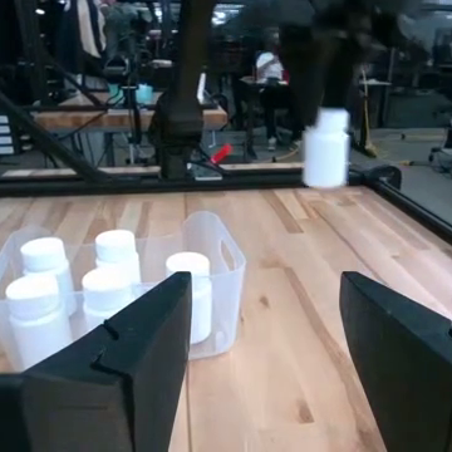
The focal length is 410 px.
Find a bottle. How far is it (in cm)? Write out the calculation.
Location: (39, 319)
Opposite edges: (11, 326), (64, 310)
Apparent size = sqrt((64 - 11)^2 + (326 - 310)^2) = 55 px
Physical size ≈ 3.7 cm
Depth = focal length * physical size / apparent size = 410 * 3.7 / 55 = 27.6 cm
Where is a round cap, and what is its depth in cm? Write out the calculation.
Location: (42, 251)
Opposite edges: (40, 239), (46, 270)
Apparent size = sqrt((46 - 40)^2 + (270 - 239)^2) = 32 px
Physical size ≈ 2.4 cm
Depth = focal length * physical size / apparent size = 410 * 2.4 / 32 = 30.8 cm
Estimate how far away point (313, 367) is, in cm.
33.6
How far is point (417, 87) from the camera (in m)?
4.784
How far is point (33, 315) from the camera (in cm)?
28.1
